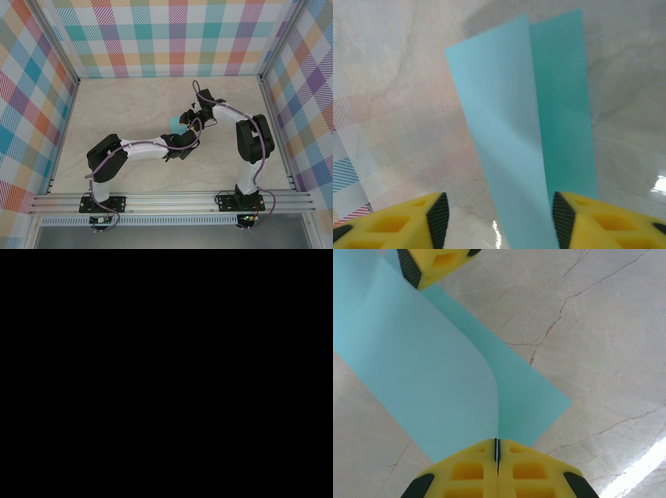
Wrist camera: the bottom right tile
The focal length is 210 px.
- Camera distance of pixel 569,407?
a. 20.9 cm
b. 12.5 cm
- b
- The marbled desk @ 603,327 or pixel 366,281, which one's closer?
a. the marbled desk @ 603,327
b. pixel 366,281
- a
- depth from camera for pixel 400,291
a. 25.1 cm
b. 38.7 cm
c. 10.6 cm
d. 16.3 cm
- d
